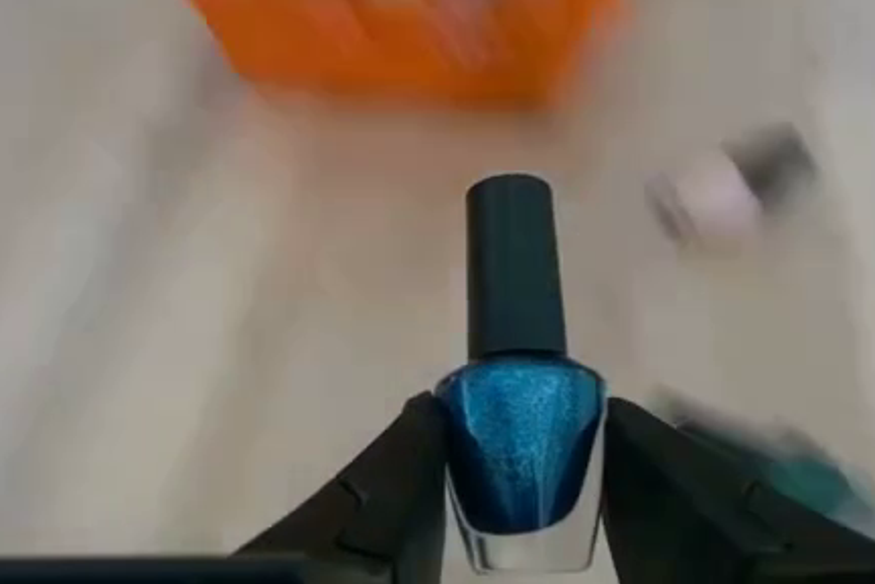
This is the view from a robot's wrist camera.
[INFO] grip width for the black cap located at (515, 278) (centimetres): 1.4
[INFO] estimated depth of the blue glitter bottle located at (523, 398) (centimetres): 9.2
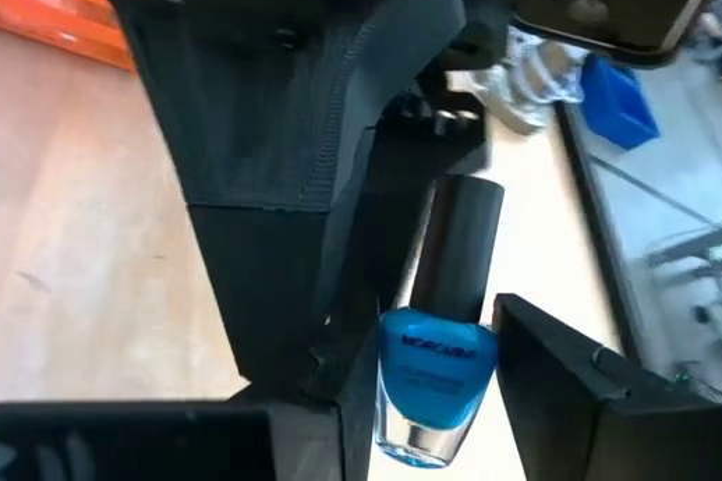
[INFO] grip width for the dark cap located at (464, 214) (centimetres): 1.4
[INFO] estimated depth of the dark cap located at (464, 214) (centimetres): 9.4
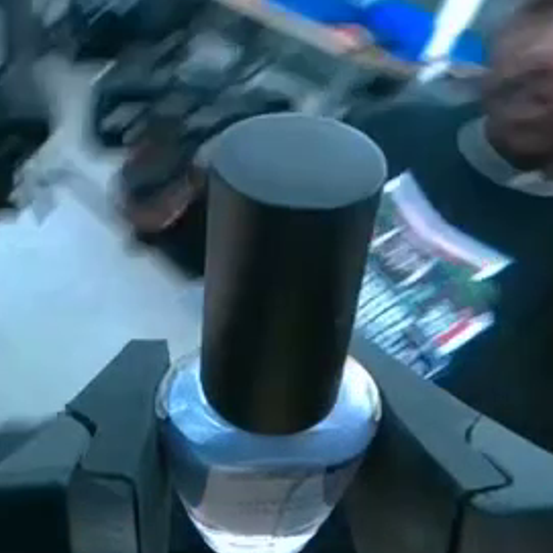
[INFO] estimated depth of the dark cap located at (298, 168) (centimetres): 6.5
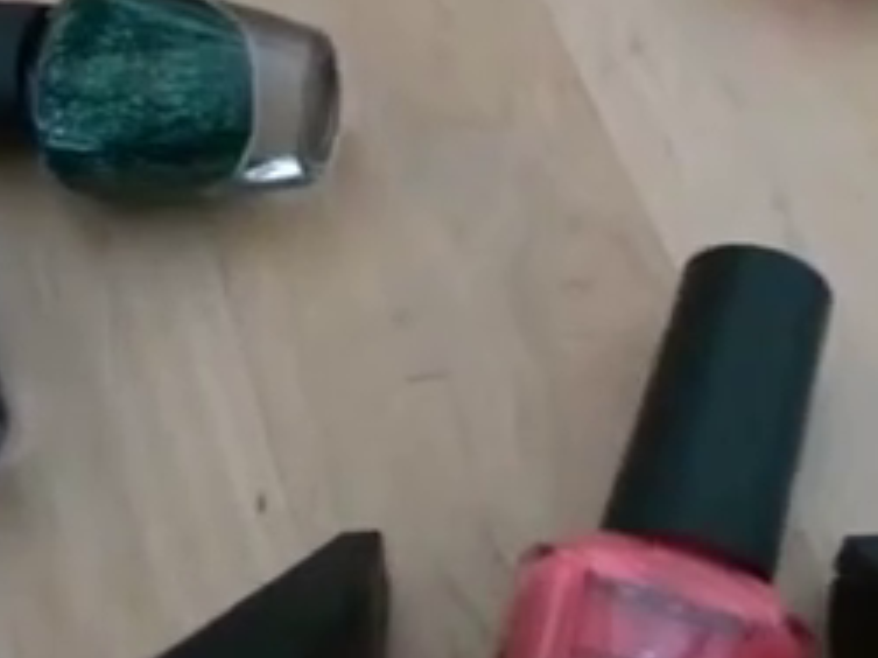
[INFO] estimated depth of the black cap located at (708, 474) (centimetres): 9.2
